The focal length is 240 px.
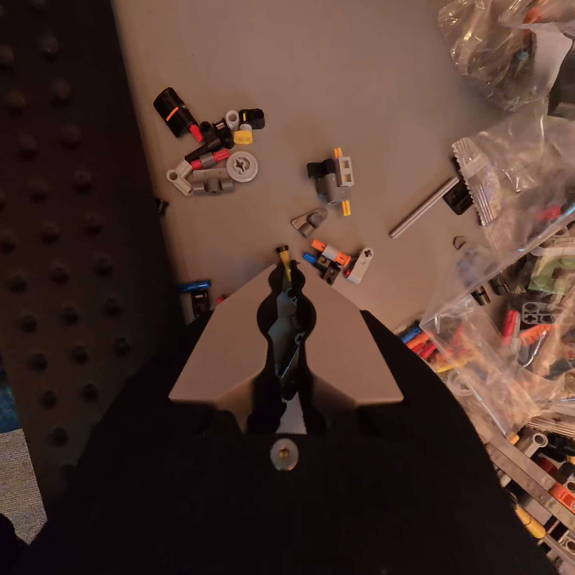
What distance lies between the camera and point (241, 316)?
91 mm

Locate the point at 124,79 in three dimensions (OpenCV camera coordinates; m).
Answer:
(-0.092, -0.116, 0.135)

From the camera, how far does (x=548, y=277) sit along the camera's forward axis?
0.473 ft

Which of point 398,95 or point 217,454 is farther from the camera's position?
point 398,95

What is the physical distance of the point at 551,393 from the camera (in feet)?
0.491

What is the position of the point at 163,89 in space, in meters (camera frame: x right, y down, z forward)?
(-0.076, -0.120, 0.147)

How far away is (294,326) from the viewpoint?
0.157 m

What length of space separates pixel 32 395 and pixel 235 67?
0.726 ft

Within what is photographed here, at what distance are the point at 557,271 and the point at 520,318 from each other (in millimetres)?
33

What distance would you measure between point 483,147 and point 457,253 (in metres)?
0.064

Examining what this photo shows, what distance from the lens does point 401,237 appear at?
0.158 meters

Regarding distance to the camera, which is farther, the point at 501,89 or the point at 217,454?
the point at 501,89

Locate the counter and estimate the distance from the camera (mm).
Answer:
(311, 78), 150 mm

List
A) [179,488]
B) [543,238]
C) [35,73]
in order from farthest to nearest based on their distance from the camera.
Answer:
1. [543,238]
2. [35,73]
3. [179,488]

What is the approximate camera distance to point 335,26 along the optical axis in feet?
0.490

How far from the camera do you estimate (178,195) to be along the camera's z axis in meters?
0.150

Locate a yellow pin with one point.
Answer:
(284, 260)

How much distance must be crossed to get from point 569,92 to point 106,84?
0.241 meters

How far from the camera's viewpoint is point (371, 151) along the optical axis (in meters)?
0.154
